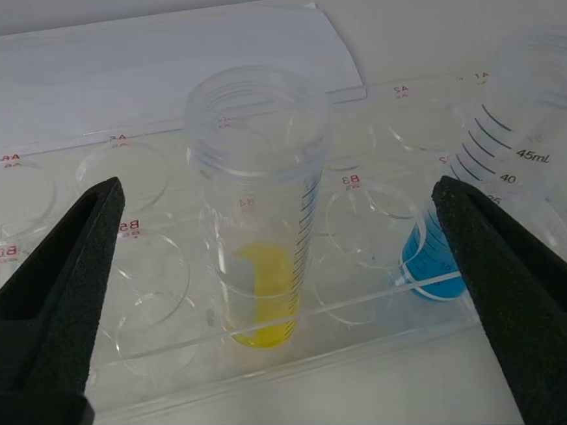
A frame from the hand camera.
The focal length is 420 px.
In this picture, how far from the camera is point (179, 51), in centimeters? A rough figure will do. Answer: 27 centimeters
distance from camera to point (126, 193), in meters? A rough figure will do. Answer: 0.21 meters
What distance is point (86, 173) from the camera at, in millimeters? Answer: 218 millimeters
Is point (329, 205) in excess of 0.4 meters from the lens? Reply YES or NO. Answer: NO
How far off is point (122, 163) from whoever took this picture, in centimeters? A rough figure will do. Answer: 22 centimeters
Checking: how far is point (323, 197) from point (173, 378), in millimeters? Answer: 115 millimeters
